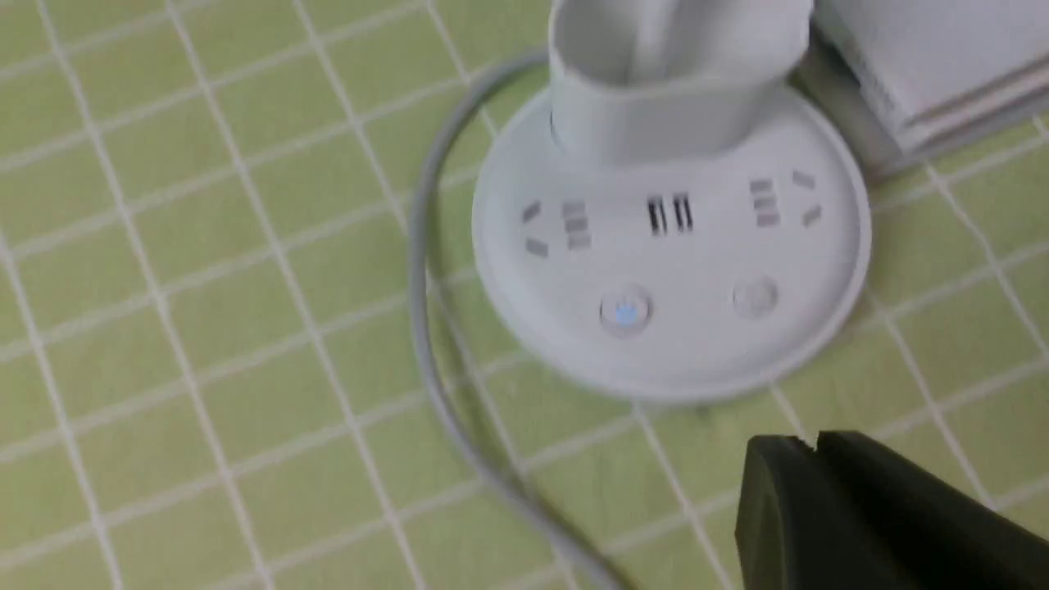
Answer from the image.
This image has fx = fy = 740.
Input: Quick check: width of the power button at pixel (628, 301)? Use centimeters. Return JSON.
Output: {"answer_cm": 1.6}
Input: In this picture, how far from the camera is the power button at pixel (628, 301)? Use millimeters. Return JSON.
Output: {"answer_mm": 239}
